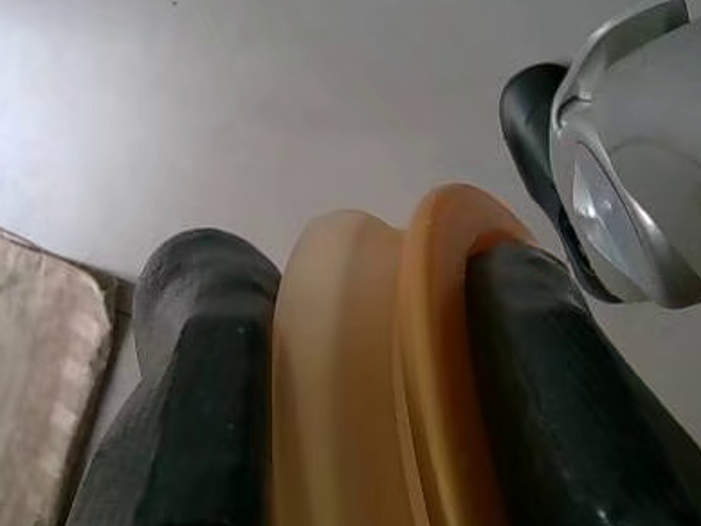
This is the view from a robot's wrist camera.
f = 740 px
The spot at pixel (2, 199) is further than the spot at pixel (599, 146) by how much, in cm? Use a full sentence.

From the viewpoint, the spot at pixel (2, 199) is farther than the spot at pixel (599, 146) by approximately 41.8 cm.

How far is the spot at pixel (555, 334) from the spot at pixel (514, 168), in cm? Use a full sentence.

Going straight from the spot at pixel (555, 334) to the spot at pixel (514, 168) covers 54.3 cm.

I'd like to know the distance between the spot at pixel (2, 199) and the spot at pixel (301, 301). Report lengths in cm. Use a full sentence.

The spot at pixel (2, 199) and the spot at pixel (301, 301) sit about 67.4 cm from each other.

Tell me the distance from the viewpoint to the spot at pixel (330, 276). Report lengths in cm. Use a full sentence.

Relative to the camera, the spot at pixel (330, 276) sits at a depth of 8.3 cm.

